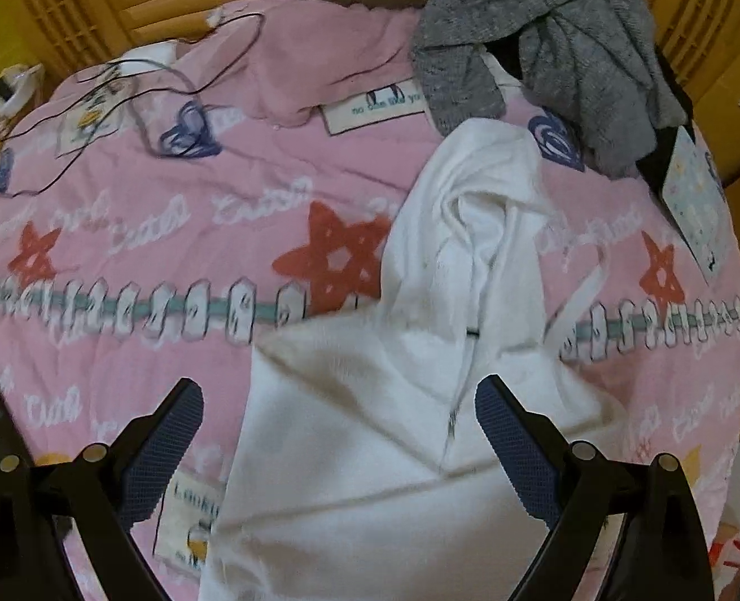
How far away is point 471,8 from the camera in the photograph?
30.0 cm

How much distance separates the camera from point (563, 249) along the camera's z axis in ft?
1.369

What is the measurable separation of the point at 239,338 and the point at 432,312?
21.9 centimetres

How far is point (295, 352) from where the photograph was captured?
37.0cm

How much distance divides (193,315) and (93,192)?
0.937 feet

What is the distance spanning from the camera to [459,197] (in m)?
0.380

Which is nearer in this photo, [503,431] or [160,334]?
[503,431]

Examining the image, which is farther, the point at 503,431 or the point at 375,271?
the point at 375,271

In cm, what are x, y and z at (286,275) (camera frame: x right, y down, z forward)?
(-9.6, -2.9, 39.6)

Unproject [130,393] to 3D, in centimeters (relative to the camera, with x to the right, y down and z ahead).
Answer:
(-29.7, 12.1, 35.5)

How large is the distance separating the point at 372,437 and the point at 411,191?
27.7cm

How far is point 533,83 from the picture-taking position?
37.1cm

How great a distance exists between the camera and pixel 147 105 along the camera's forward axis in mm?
431

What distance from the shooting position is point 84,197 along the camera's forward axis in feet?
1.307

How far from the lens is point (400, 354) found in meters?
0.376

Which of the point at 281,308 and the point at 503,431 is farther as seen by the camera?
the point at 281,308

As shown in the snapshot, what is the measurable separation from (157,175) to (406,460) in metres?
0.498

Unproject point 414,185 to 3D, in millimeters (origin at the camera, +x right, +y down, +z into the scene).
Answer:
(56, -142, 418)

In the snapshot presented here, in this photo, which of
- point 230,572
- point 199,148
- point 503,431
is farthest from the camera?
point 199,148

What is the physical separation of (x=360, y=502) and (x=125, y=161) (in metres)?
0.580

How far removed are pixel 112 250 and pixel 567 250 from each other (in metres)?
0.625

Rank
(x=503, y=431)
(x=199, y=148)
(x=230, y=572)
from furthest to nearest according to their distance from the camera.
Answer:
(x=199, y=148), (x=230, y=572), (x=503, y=431)

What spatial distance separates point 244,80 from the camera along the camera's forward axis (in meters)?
0.374
